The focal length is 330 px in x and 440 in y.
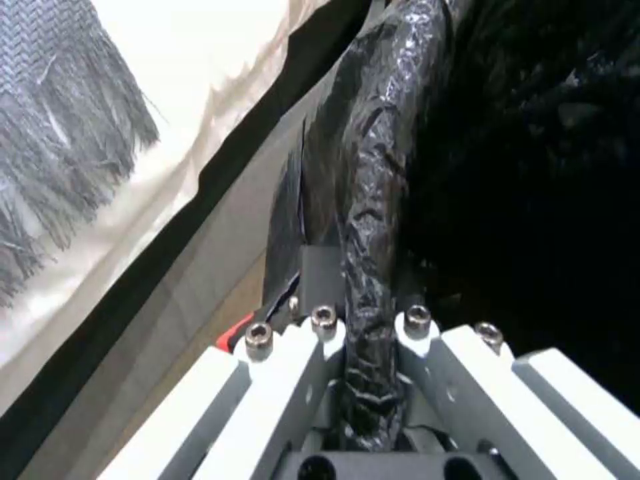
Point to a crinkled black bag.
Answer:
[374,199]

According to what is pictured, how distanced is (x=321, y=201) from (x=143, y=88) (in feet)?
1.008

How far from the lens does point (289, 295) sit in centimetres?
12.2

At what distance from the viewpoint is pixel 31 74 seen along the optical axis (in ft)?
0.884

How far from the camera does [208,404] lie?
0.071 m

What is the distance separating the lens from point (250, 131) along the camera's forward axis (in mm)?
622

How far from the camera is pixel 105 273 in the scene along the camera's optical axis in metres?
0.362

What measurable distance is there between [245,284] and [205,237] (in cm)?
15.3

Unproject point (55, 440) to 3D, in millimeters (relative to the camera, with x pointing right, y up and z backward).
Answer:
(-352, -200, -429)

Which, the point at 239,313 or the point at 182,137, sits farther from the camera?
the point at 239,313

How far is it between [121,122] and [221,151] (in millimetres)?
224

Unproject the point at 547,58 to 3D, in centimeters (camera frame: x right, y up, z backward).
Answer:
(11.0, 6.6, -15.5)

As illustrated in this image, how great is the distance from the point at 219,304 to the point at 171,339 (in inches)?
4.47

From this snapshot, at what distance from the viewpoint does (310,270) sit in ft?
0.373

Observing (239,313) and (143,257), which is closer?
(143,257)

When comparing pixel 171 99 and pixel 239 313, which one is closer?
pixel 171 99

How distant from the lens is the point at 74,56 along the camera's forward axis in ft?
0.968

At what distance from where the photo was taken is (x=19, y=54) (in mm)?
265
